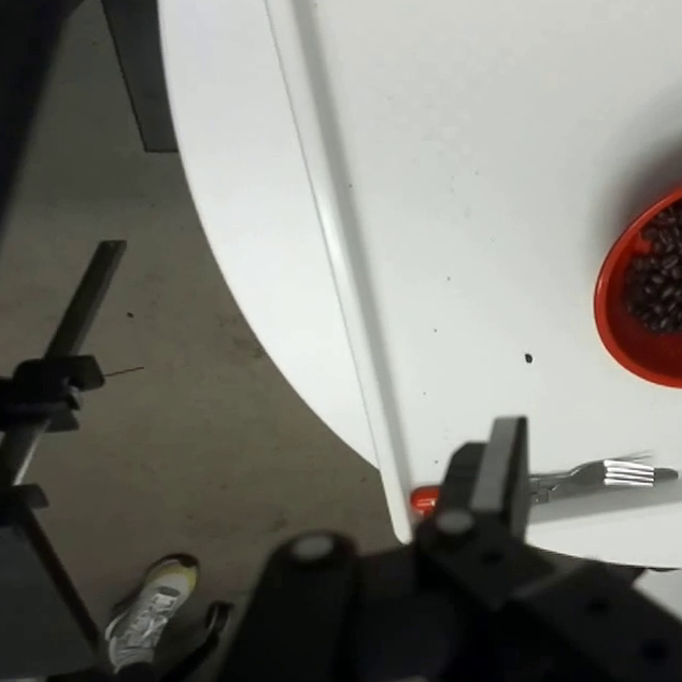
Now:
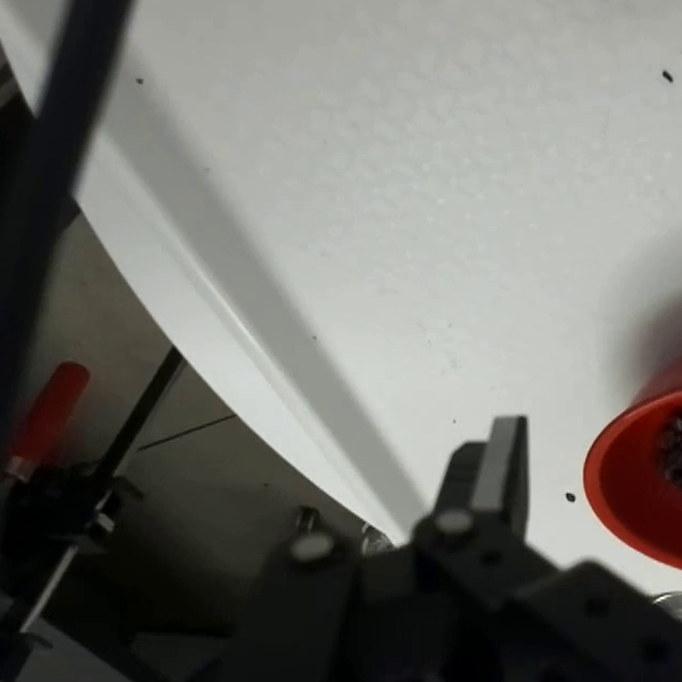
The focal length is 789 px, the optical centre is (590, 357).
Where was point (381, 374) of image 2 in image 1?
[398, 228]
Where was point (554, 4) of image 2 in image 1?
out of view
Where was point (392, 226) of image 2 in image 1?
[459, 73]
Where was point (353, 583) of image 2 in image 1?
on the gripper
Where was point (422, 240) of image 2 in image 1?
[479, 88]
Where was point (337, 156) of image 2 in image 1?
[436, 6]
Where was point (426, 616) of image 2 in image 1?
on the gripper
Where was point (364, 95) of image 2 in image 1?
out of view
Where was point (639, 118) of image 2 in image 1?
out of view
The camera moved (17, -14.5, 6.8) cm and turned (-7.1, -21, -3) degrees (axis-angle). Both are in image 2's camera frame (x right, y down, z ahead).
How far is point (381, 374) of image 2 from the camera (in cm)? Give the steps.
Same point in image 1: (398, 228)
Lens distortion: small
Without the rotation = (398, 228) rotated by (7.1, 21, 3) degrees = (700, 125)
Disparity in x = 700 - 381 = 319 px
Pixels from centre = 700 - 590 = 110 px
Depth = (focal length × move right - pixels from centre × move ahead) / disparity = (789 × 17 - 110 × 6.8) / 319 = (13413 - 748) / 319 = 12665 / 319 = 39.7 cm
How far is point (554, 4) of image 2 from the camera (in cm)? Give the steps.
Same point in image 1: out of view, so can't triangulate
Depth by eye ≈ 24.9 cm
